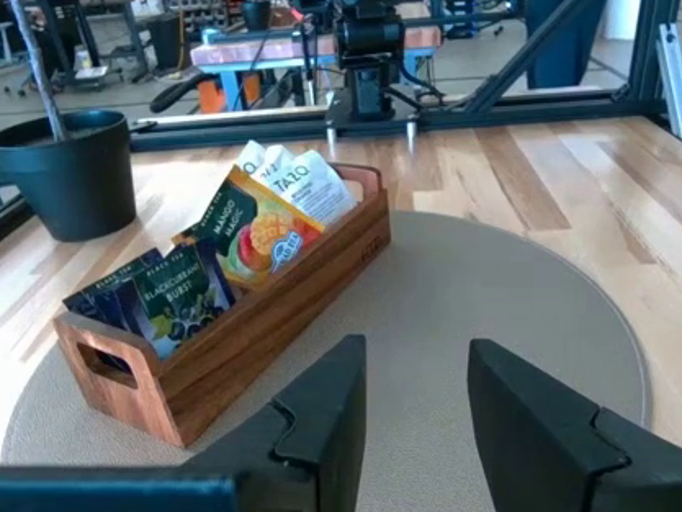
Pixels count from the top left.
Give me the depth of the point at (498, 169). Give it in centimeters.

Roughly 59.4 centimeters

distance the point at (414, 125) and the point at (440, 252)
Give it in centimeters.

Roughly 37.9 centimeters

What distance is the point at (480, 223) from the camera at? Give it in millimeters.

Roughly 453 millimeters

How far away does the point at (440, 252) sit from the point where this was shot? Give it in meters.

Roughly 0.415 meters

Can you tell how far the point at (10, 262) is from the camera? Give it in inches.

Roughly 19.9 inches

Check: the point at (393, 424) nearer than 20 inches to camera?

Yes

